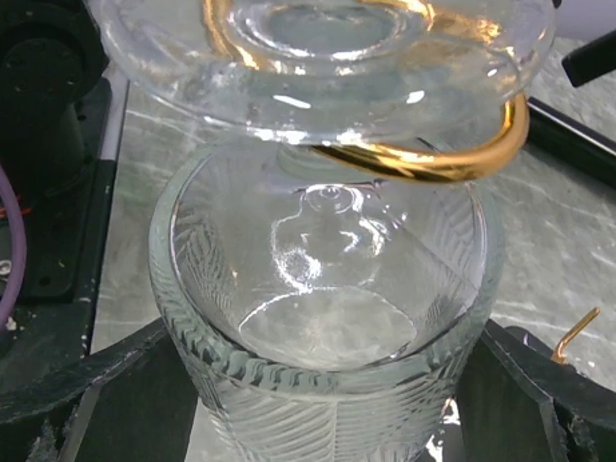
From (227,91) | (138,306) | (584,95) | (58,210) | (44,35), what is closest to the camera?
(227,91)

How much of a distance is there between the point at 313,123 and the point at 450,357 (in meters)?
0.050

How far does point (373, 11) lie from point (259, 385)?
0.064m

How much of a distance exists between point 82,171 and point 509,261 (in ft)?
1.020

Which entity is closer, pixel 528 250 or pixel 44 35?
pixel 44 35

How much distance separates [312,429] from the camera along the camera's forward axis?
96 mm

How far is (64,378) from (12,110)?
23.9 centimetres

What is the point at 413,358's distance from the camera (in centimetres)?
9.1

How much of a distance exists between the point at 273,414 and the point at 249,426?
0.46 inches

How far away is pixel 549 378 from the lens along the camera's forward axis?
0.284 ft

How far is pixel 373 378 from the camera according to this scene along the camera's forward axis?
0.089 meters

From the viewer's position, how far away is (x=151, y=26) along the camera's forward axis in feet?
0.260

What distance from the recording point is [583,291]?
1.250ft

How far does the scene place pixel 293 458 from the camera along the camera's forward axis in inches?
4.25

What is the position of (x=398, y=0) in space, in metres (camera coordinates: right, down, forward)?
(0.015, -0.038, 0.087)

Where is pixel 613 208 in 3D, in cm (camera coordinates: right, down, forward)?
(26.8, -2.0, 44.1)

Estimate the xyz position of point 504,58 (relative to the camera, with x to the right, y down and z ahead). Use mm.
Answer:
(29, -26, 76)

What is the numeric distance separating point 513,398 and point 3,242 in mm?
325

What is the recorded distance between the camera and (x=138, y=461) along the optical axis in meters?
0.103

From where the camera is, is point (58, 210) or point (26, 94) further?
point (58, 210)

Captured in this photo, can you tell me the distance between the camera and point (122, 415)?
0.316ft

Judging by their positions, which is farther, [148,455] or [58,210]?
[58,210]

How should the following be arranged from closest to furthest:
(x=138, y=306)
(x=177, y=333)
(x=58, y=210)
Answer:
1. (x=177, y=333)
2. (x=138, y=306)
3. (x=58, y=210)
